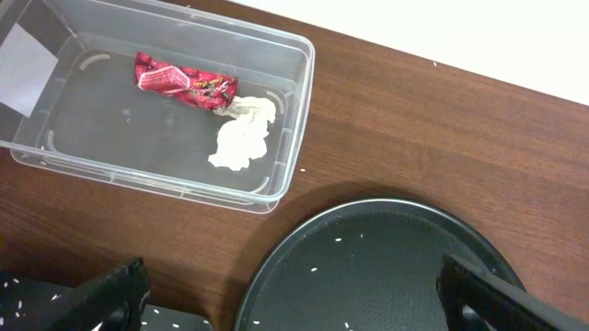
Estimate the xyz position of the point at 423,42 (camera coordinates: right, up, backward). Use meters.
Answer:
(0.193, 0.186, -0.447)

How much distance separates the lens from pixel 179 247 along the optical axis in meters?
0.35

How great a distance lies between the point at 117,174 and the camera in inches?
14.04

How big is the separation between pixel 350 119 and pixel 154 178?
267mm

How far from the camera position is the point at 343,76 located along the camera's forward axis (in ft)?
1.46

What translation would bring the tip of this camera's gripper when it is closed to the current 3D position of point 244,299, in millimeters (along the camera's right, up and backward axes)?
(-55, -112, -229)

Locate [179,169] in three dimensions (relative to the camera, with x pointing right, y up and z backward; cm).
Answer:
(-14.5, -0.5, -37.2)

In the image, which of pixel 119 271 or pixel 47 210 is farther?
pixel 47 210

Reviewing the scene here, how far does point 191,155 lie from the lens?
37.9 cm

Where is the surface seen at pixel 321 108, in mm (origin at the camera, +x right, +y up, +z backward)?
(37, 83, -427)

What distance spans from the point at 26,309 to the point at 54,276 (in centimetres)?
3.5

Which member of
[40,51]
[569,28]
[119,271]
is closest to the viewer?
[119,271]

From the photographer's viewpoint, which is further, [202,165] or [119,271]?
[202,165]

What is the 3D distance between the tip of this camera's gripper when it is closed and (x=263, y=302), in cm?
27.3

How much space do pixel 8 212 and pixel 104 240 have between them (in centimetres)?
11.2

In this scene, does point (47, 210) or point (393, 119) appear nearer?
point (47, 210)

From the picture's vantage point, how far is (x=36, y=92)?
347 millimetres

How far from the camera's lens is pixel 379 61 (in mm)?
462

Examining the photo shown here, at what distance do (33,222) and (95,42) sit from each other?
0.788ft

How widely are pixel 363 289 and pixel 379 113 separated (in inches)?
9.48

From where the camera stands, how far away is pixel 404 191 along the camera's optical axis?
0.40 meters

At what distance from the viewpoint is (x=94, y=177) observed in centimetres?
35.7

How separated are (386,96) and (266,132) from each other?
197 millimetres

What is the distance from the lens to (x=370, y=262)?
1.202ft

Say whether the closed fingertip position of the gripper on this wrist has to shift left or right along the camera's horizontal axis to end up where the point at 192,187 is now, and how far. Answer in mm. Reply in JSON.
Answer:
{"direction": "left", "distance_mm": 119}

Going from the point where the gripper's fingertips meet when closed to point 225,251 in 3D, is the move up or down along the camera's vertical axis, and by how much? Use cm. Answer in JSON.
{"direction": "down", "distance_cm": 6.7}

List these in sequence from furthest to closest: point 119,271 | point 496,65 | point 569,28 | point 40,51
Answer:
point 496,65 → point 569,28 → point 40,51 → point 119,271
